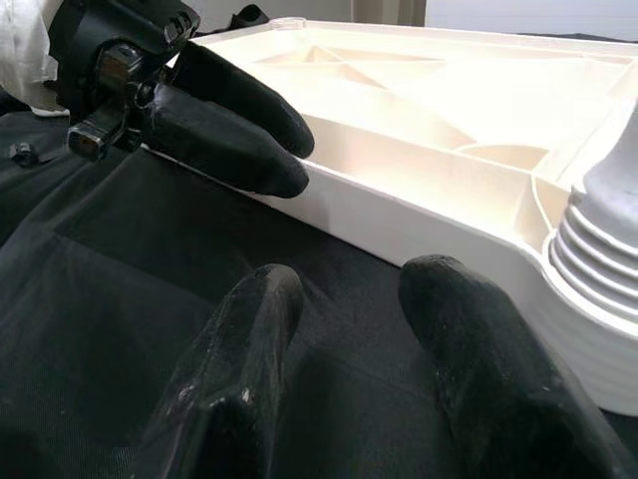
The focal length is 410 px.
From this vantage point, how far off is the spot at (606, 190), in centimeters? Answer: Roughly 8.9 cm.
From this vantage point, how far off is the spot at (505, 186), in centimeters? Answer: Roughly 15.6 cm.
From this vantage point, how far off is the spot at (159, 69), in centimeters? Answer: Roughly 14.3 cm.
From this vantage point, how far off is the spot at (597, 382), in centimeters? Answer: Roughly 11.2 cm.
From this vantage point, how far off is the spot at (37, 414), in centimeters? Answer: Roughly 13.0 cm.
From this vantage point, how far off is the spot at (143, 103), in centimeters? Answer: Roughly 13.2 cm.
